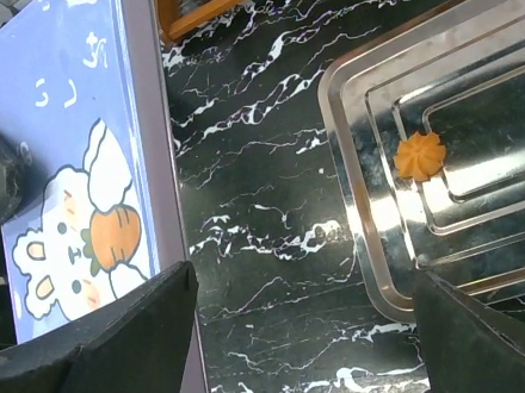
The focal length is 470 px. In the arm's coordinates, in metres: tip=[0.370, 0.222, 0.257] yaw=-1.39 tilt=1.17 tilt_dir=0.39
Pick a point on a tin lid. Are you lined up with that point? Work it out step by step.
Tin lid: at (59, 83)
Spot straight below the gripper: (443, 319)
Gap right in the picture ~ -0.081 m
Gap up in the picture ~ 0.075 m
Picture right, in the arm's axes = (cos(yaw), sin(yaw)) = (cos(-1.39), sin(-1.39)) = (0.180, -0.984)
Picture up, in the arm's axes = (-sin(yaw), cos(yaw)) = (0.984, 0.180)
Move = gap right * picture right + gap up * picture up = -0.081 * (0.180, -0.984) + 0.075 * (0.984, 0.180) = (0.059, 0.093) m
New position = tip + move = (0.370, 0.222) + (0.059, 0.093) = (0.429, 0.315) m
Length of the move = sqrt(0.059**2 + 0.093**2) = 0.110 m
Lined up (within 0.02 m)? 0.110 >= 0.02, so no
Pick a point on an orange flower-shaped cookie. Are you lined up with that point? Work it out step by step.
Orange flower-shaped cookie: at (420, 157)
Spot straight below the gripper: (443, 319)
Gap right in the picture ~ -0.006 m
Gap up in the picture ~ 0.131 m
Picture right, in the arm's axes = (cos(yaw), sin(yaw)) = (cos(-1.39), sin(-1.39)) = (0.180, -0.984)
Picture up, in the arm's axes = (-sin(yaw), cos(yaw)) = (0.984, 0.180)
Move = gap right * picture right + gap up * picture up = -0.006 * (0.180, -0.984) + 0.131 * (0.984, 0.180) = (0.128, 0.029) m
New position = tip + move = (0.370, 0.222) + (0.128, 0.029) = (0.498, 0.251) m
Length of the move = sqrt(0.128**2 + 0.029**2) = 0.131 m
Lined up (within 0.02 m)? 0.131 >= 0.02, so no
